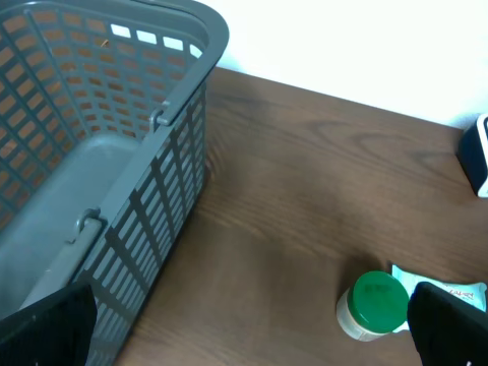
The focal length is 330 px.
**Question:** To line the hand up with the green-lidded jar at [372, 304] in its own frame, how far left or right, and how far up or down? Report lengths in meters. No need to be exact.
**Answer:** Move 0.14m right and 0.22m down.

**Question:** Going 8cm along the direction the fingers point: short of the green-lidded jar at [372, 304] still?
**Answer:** Yep.

